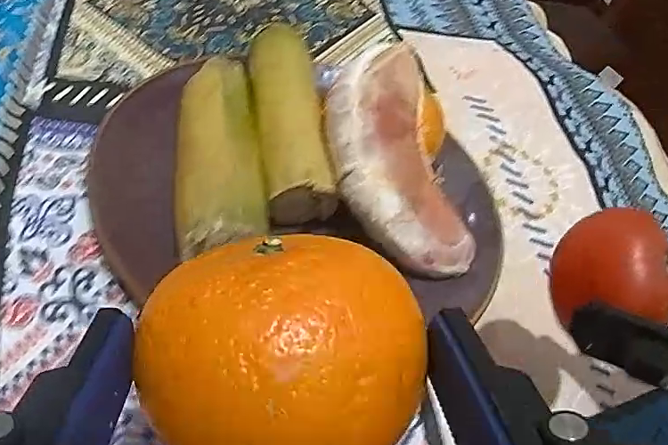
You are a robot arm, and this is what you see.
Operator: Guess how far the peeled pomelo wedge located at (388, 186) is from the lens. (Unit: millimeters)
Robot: 224 millimeters
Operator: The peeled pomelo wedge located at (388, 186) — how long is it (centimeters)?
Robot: 9.7 centimeters
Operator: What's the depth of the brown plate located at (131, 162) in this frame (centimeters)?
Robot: 23.7 centimeters
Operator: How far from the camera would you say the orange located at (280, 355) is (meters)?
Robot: 0.095 meters
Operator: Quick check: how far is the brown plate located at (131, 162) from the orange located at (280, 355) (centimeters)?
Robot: 16.2 centimeters
